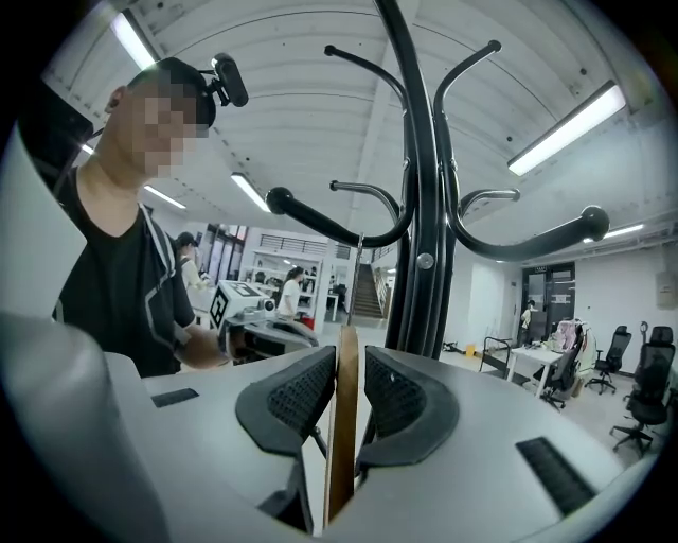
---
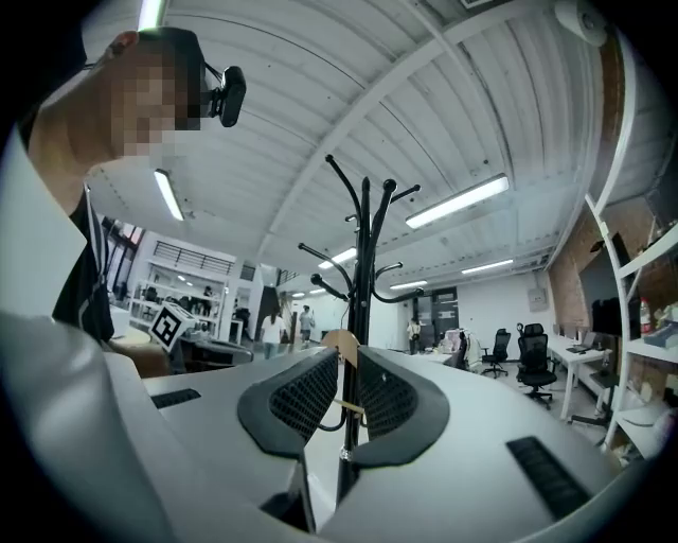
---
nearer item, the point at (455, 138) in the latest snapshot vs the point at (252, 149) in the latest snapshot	point at (455, 138) in the latest snapshot
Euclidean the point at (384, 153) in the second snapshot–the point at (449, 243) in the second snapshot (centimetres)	239
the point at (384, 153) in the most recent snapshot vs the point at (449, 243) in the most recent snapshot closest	point at (384, 153) in the most recent snapshot
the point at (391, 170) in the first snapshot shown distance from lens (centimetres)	186
